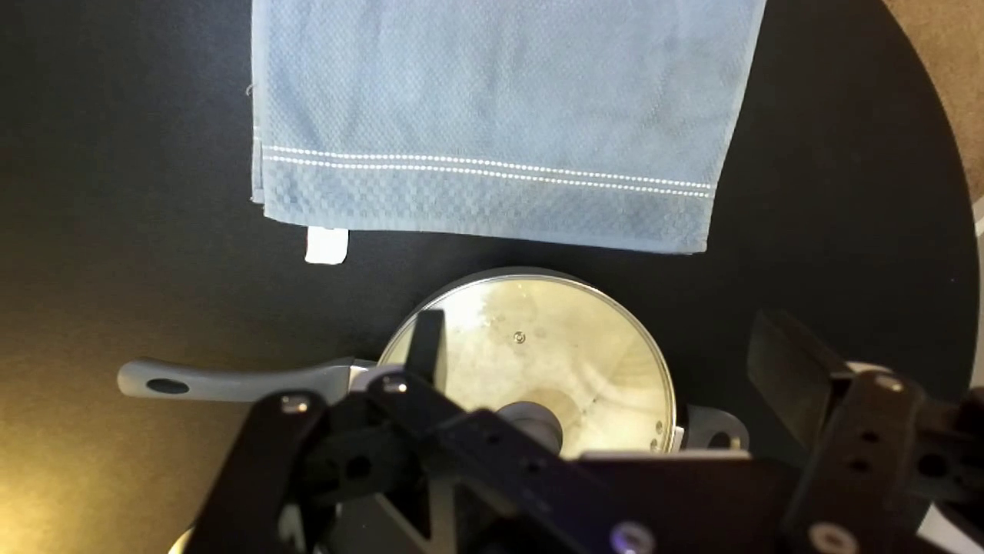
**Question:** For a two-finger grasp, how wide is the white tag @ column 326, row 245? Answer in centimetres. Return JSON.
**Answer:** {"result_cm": 4}

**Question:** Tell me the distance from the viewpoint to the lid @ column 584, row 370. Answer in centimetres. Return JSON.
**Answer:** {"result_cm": 49}

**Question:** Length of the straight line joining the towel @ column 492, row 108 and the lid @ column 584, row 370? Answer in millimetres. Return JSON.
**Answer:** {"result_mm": 244}

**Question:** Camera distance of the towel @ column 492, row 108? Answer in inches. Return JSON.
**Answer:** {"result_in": 20}

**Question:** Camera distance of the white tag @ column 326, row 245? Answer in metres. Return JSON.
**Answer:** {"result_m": 0.52}

